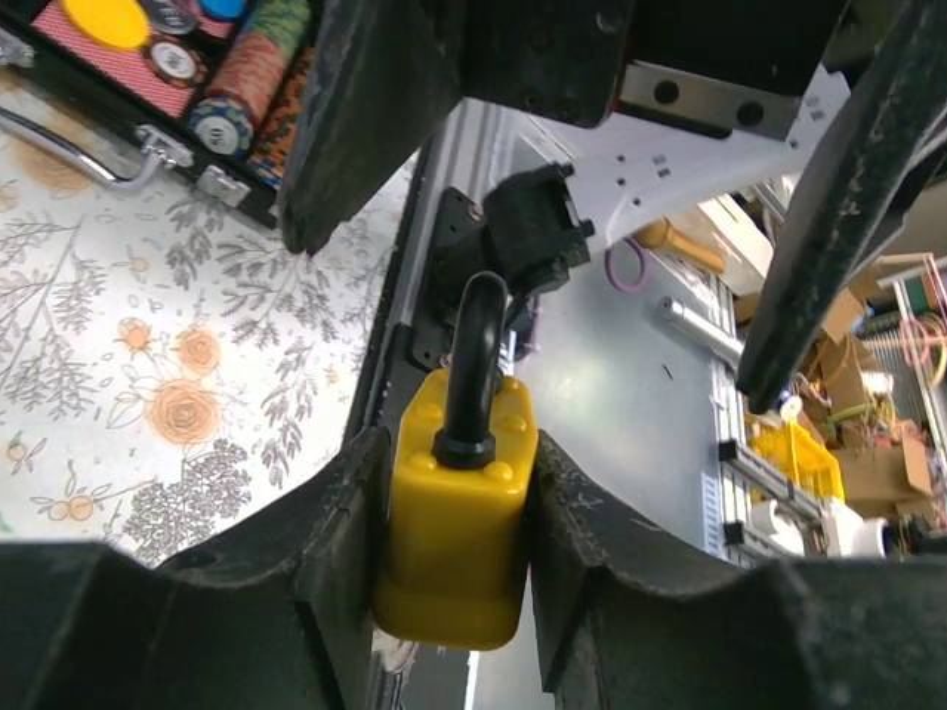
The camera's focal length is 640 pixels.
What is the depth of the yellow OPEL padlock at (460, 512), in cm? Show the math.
Physical span ≈ 6.4 cm
Opposite edges: (441, 645), (496, 276)
Span in the image = √((496 − 441)² + (645 − 276)²) = 373 px
Depth = focal length × physical span ÷ span in the image = 640 × 6.4 ÷ 373 = 11.0 cm
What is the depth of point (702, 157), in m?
0.45
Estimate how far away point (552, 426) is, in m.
0.62
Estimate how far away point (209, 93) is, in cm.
43.1
